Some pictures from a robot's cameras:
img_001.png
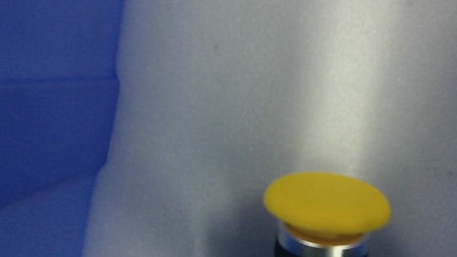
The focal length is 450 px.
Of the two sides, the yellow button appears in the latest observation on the right.
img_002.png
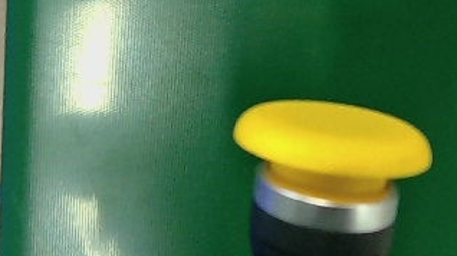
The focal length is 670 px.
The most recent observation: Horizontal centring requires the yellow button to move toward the left.
